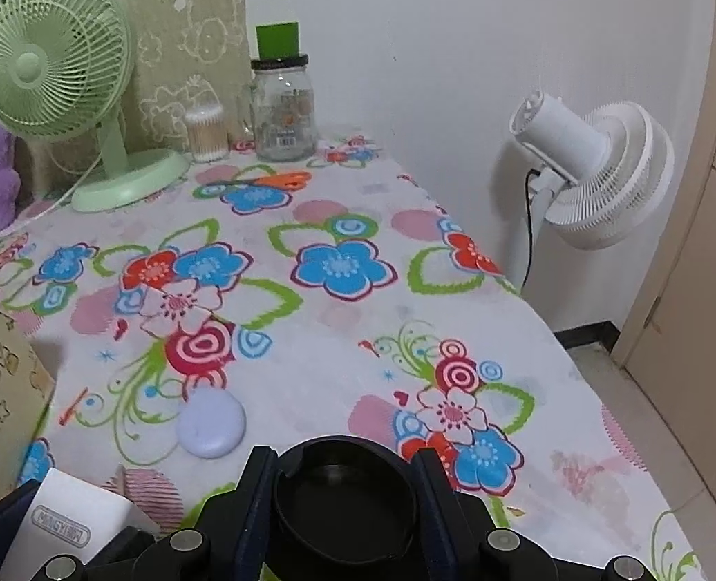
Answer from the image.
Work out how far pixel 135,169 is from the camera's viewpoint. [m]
0.507 m.
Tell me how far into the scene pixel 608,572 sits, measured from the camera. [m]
0.058 m.
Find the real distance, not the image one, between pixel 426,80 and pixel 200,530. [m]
0.730 m.
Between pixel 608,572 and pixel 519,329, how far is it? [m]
0.233 m.
